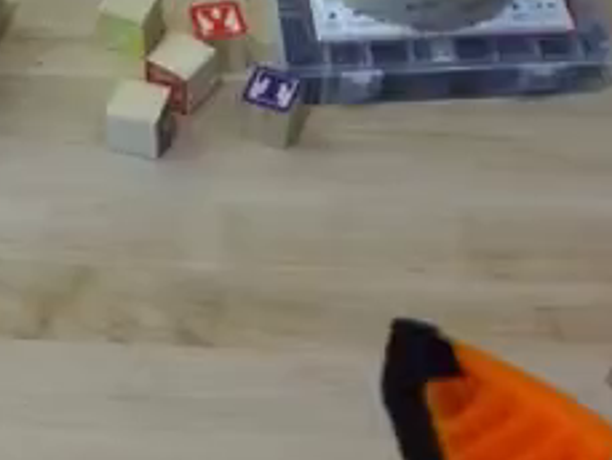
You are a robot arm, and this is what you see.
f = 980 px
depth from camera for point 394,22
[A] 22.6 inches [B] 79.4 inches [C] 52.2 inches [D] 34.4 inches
A

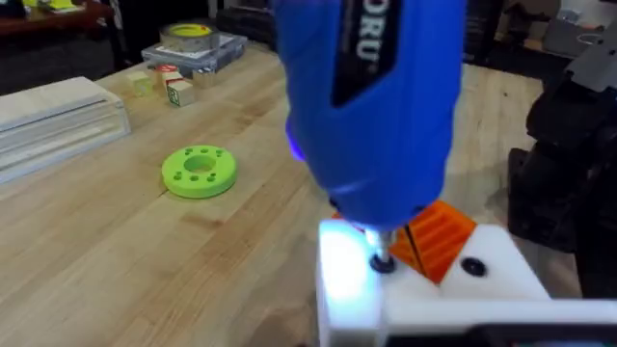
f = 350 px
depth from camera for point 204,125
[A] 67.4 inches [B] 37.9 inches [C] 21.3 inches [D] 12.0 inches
C

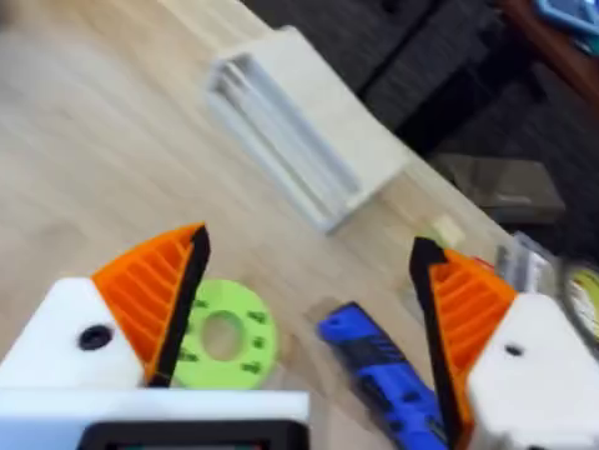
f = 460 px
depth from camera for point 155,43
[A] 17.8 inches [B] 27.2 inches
A

